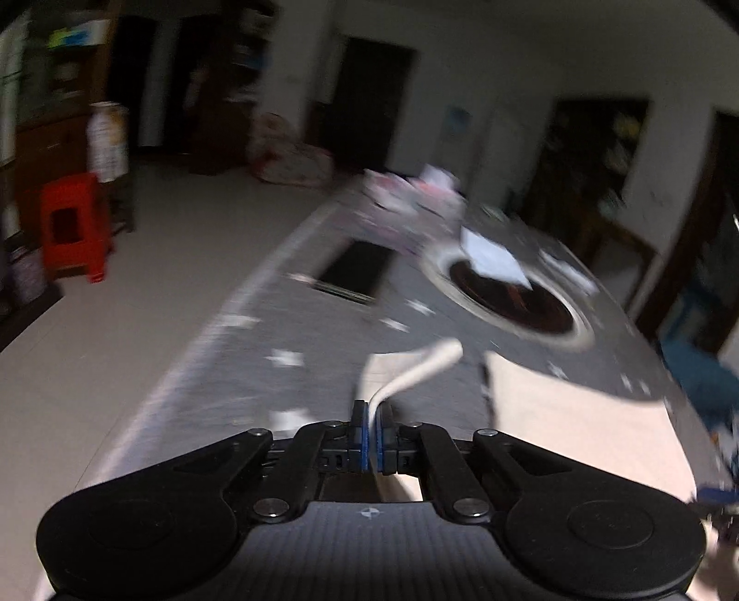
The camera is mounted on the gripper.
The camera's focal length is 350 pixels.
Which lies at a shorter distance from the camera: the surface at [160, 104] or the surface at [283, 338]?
The surface at [283, 338].
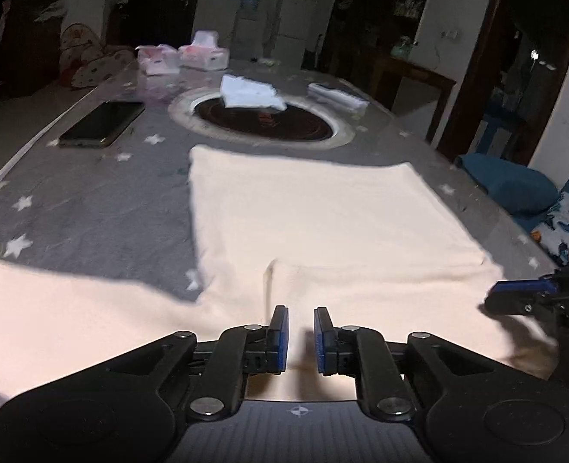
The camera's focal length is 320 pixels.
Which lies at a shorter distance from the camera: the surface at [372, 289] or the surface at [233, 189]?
The surface at [372, 289].
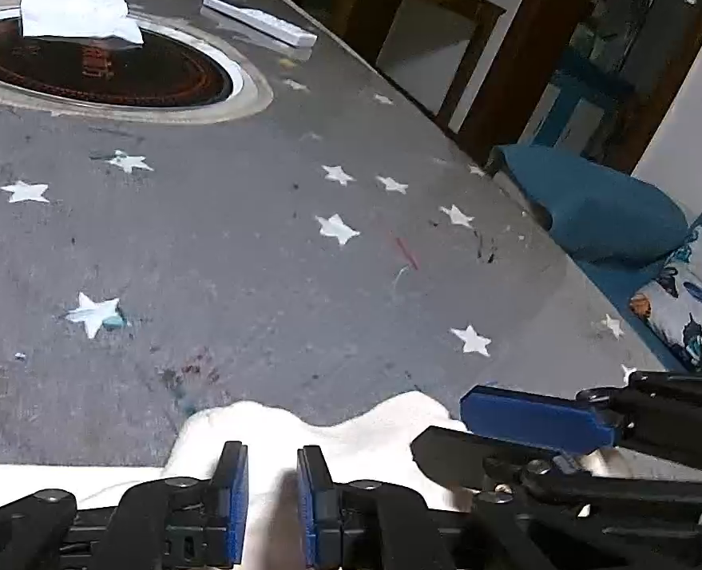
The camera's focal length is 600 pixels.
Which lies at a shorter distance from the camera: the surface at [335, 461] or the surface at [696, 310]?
The surface at [335, 461].
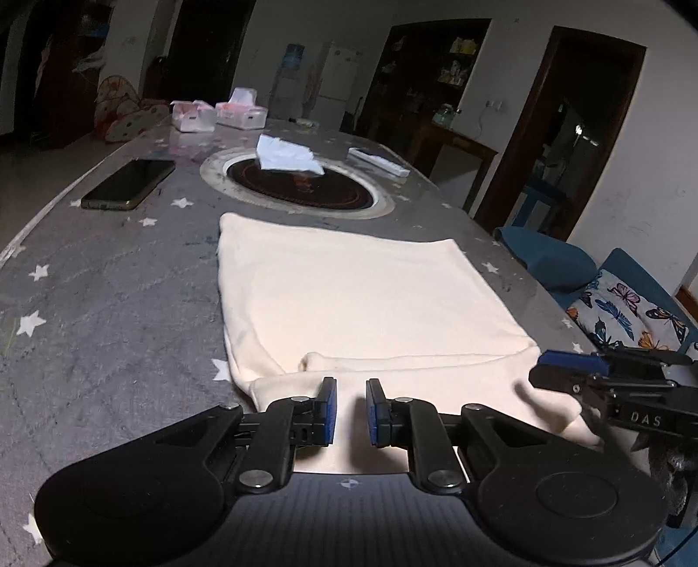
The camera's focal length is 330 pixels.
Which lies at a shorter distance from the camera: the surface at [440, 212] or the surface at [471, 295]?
The surface at [471, 295].
